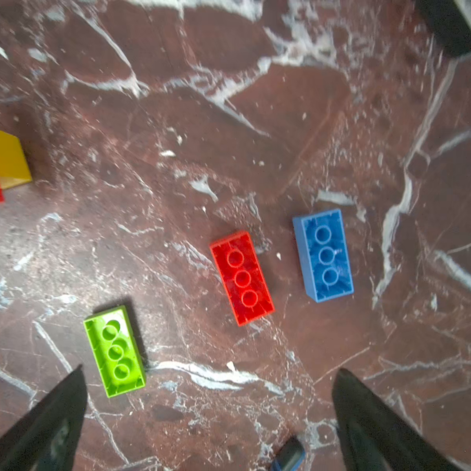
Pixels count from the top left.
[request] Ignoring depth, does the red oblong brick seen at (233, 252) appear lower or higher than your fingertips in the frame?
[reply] The red oblong brick seen at (233, 252) is higher in the frame.
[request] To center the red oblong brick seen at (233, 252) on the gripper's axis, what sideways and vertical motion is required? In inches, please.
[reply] You'd move 0.7 in to the right and 0.8 in down.
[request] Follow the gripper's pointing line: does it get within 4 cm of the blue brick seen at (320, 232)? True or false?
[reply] false
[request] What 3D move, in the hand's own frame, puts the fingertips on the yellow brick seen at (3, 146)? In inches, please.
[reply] Measured from the fingertips in the end effector's frame, the yellow brick seen at (3, 146) lies 5.8 in to the left, 2.2 in up and 5.1 in forward.
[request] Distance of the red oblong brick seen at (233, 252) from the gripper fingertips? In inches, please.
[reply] Roughly 4.9 in.
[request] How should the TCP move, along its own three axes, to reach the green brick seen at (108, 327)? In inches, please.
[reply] The TCP reaches the green brick seen at (108, 327) after a tool-frame translation of 3.3 in to the left, 3.0 in down and 3.9 in forward.
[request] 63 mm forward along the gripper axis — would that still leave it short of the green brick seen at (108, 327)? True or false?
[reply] true
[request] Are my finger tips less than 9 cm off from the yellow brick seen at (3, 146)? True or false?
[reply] false
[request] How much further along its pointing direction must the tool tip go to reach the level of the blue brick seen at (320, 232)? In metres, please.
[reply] Approximately 0.132 m.
